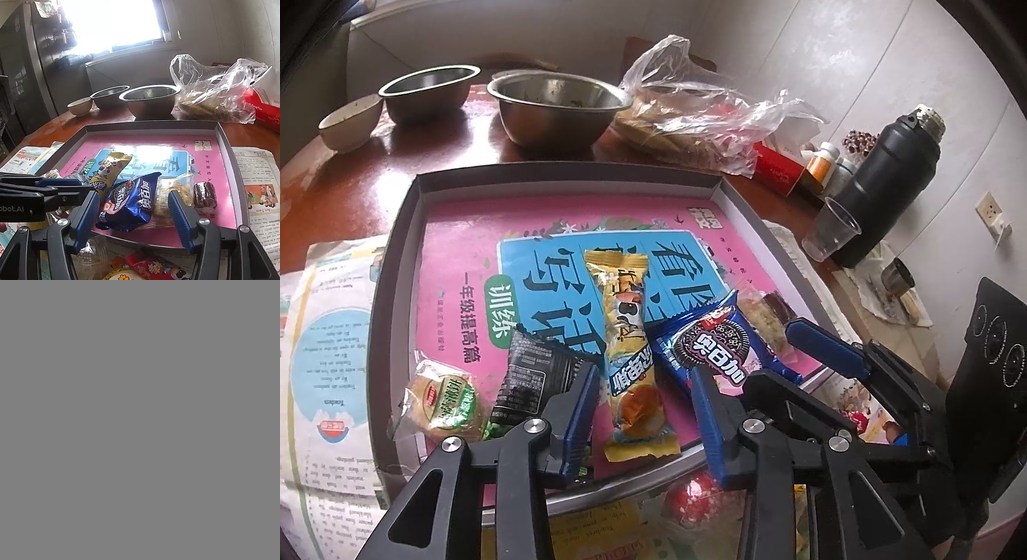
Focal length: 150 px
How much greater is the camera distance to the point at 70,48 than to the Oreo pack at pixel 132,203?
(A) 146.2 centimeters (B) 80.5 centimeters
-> B
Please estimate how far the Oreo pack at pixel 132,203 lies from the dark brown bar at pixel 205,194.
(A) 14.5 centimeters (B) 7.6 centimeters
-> B
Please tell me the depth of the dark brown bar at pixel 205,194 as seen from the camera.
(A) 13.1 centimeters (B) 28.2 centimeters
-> A
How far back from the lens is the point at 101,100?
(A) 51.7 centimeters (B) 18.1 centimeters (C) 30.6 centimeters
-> A
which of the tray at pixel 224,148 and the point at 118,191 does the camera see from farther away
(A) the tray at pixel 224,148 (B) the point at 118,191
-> A
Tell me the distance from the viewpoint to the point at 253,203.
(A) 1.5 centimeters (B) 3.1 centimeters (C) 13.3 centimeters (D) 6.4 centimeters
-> C
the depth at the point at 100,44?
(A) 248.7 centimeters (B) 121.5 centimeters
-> B
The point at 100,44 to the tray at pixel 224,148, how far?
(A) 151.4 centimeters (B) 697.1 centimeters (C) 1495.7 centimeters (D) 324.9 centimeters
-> A
